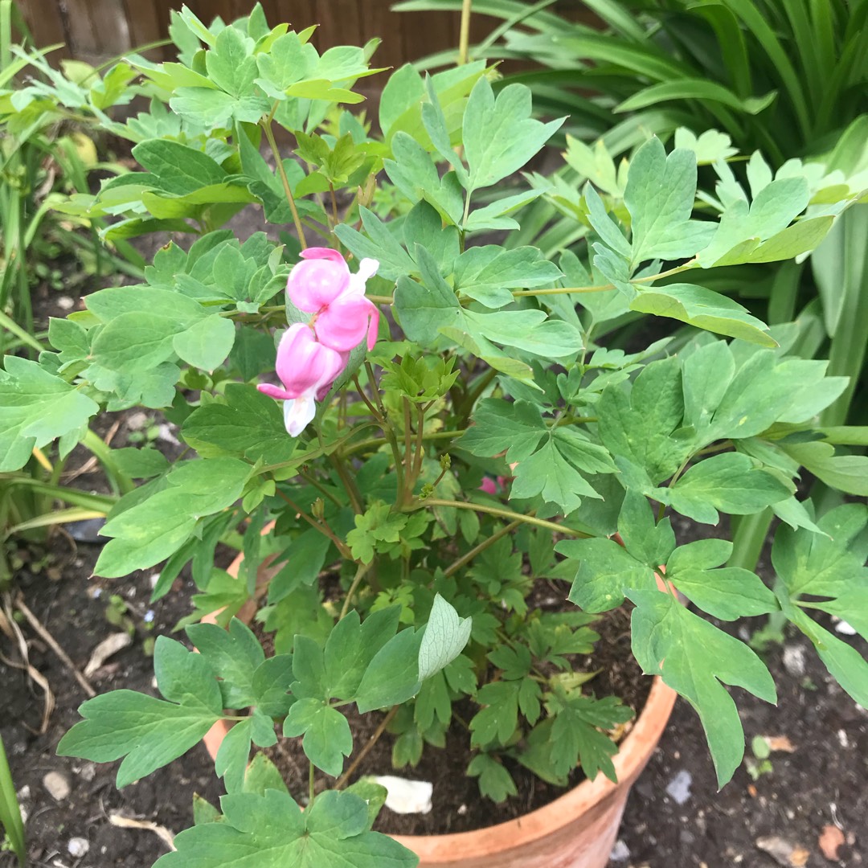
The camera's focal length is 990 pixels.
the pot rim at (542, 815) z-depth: 0.611 metres
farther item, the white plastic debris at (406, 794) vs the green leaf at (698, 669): The white plastic debris
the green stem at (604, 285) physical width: 0.003 metres
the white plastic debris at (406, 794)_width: 0.023 metres
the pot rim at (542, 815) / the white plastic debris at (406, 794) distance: 0.096 metres
